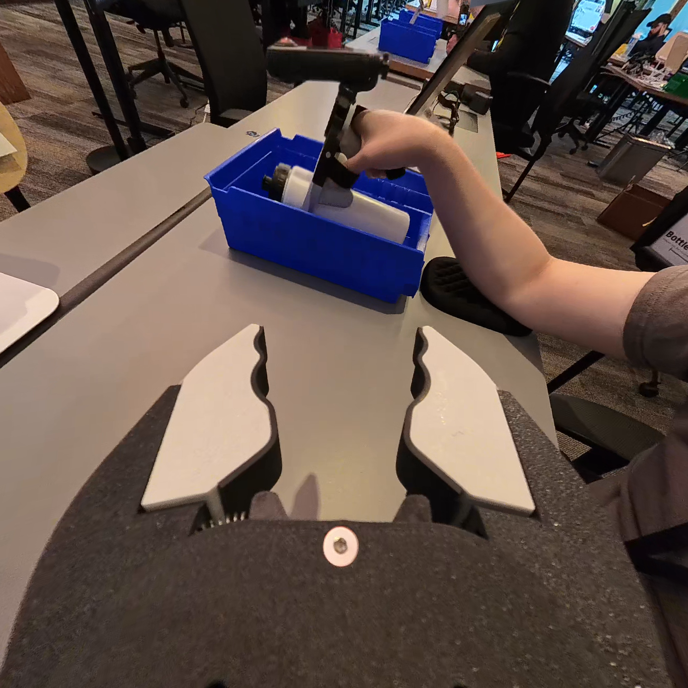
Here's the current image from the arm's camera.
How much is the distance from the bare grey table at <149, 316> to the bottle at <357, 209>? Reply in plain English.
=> Straight-line distance, the bare grey table at <149, 316> to the bottle at <357, 209>: 12.1 in.
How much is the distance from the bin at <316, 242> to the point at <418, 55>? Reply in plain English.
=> Straight-line distance, the bin at <316, 242> to the point at <418, 55>: 73.5 in.
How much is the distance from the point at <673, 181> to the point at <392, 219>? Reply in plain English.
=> Straight-line distance, the point at <673, 181> to the point at <392, 219>: 209.2 in.
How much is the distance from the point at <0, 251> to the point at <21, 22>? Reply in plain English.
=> Straight-line distance, the point at <0, 251> to the point at <21, 22>: 190.1 in.
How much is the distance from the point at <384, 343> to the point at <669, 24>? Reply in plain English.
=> Straight-line distance, the point at <384, 343> to the point at <669, 24>: 251.2 in.
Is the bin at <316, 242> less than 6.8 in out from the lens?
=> No
